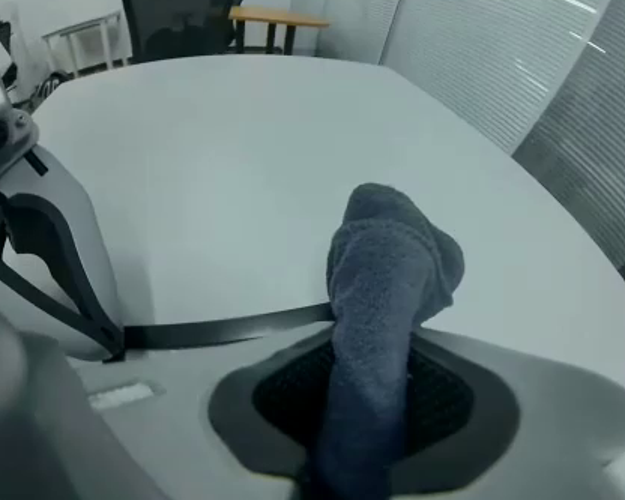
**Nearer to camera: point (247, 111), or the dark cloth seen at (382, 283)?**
Looking at point (247, 111) and the dark cloth seen at (382, 283), what sits nearer the lens is the dark cloth seen at (382, 283).

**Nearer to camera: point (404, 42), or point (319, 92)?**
Looking at point (404, 42) and point (319, 92), what sits nearer the lens is point (319, 92).

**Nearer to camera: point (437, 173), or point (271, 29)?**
Looking at point (437, 173) and point (271, 29), what sits nearer the lens is point (437, 173).

